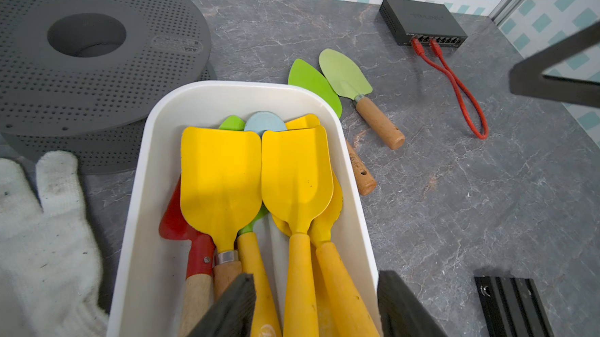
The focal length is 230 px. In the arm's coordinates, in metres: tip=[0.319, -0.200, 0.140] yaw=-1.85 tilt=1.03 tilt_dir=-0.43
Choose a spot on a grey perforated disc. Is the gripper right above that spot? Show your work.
Grey perforated disc: at (98, 39)
Spot straight below the gripper: (286, 292)
Gap right in the picture ≈ -0.201 m
Gap up in the picture ≈ 0.207 m
Picture right, in the arm's axes = (cos(yaw), sin(yaw)) = (cos(-1.85), sin(-1.85)) = (-0.276, -0.961)
Picture up, in the arm's axes = (-sin(yaw), cos(yaw)) = (0.961, -0.276)
Move = gap right × picture right + gap up × picture up = -0.201 × (-0.276, -0.961) + 0.207 × (0.961, -0.276) = (0.254, 0.136) m
Goal = tip + move = (0.319, -0.200) + (0.254, 0.136) = (0.573, -0.064) m
Length of the move = √(0.254² + 0.136²) = 0.288 m
Lined up (within 0.02 m)? 0.288 ≥ 0.02, so no
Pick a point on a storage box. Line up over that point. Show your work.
Storage box: at (148, 294)
Spot straight below the gripper: (286, 292)
Gap right in the picture ≈ -0.091 m
Gap up in the picture ≈ 0.000 m
Picture right, in the arm's axes = (cos(yaw), sin(yaw)) = (cos(-1.85), sin(-1.85)) = (-0.276, -0.961)
Picture up, in the arm's axes = (-sin(yaw), cos(yaw)) = (0.961, -0.276)
Move = gap right × picture right + gap up × picture up = -0.091 × (-0.276, -0.961) + 0.000 × (0.961, -0.276) = (0.025, 0.087) m
Goal = tip + move = (0.319, -0.200) + (0.025, 0.087) = (0.344, -0.113) m
Length of the move = √(0.025² + 0.087²) = 0.091 m
Lined up to begin with (within 0.02 m)? 0.091 ≥ 0.02, so no
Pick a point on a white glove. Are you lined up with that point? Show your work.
White glove: at (46, 322)
Spot straight below the gripper: (286, 292)
Gap right in the picture ≈ -0.158 m
Gap up in the picture ≈ -0.015 m
Picture right, in the arm's axes = (cos(yaw), sin(yaw)) = (cos(-1.85), sin(-1.85)) = (-0.276, -0.961)
Picture up, in the arm's axes = (-sin(yaw), cos(yaw)) = (0.961, -0.276)
Move = gap right × picture right + gap up × picture up = -0.158 × (-0.276, -0.961) + (-0.015) × (0.961, -0.276) = (0.029, 0.156) m
Goal = tip + move = (0.319, -0.200) + (0.029, 0.156) = (0.348, -0.044) m
Length of the move = √(0.029² + 0.156²) = 0.159 m
Lined up (within 0.02 m)? 0.159 ≥ 0.02, so no
